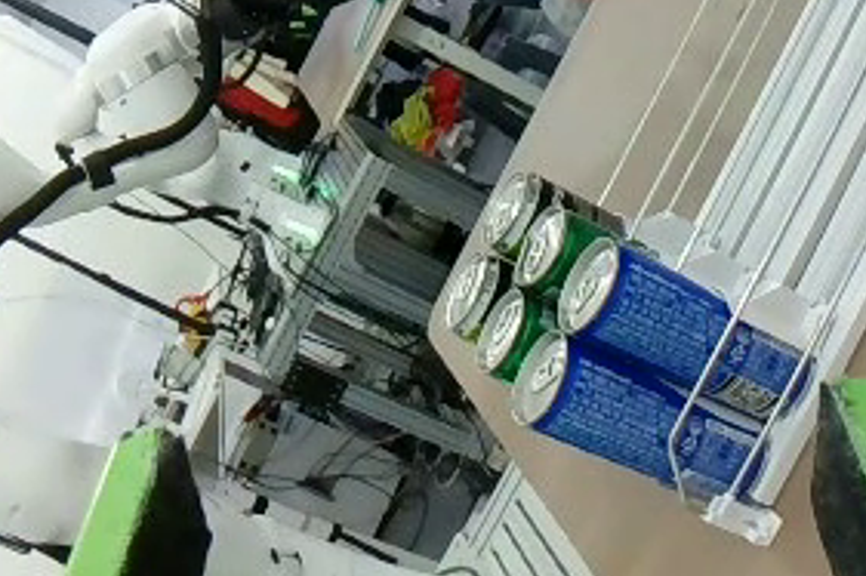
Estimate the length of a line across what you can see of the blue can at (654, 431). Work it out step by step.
Actual size ≈ 13.4 cm
Edge pixels: (522, 372), (753, 475)
Apparent size = √((753 - 522)² + (475 - 372)²) = 253 px
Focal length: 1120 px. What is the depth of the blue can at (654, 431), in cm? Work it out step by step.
Depth = focal length · actual size / apparent size = 1120 · 13.4 / 253 = 59.3 cm
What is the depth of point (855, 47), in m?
0.70
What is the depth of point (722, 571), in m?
0.58
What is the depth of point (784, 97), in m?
0.75
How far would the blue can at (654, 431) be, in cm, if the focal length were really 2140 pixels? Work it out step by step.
Depth = focal length · actual size / apparent size = 2140 · 13.4 / 253 = 113.3 cm
